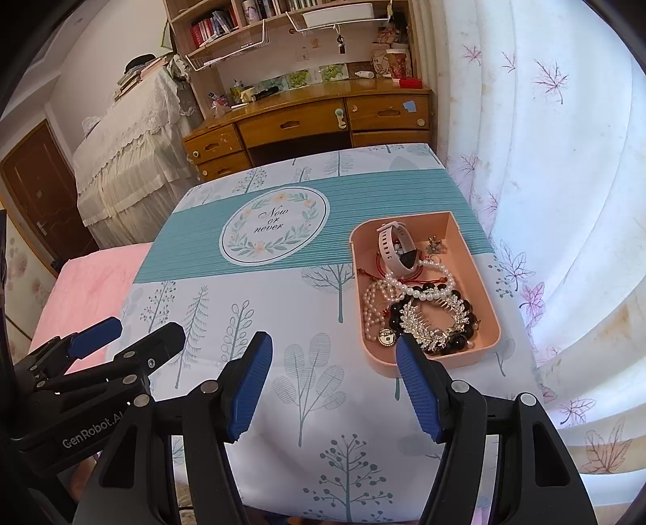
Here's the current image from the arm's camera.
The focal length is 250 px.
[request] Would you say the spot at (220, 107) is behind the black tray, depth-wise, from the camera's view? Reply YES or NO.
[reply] not in frame
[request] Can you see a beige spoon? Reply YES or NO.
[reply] NO
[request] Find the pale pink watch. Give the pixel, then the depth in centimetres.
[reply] (390, 250), 25 cm
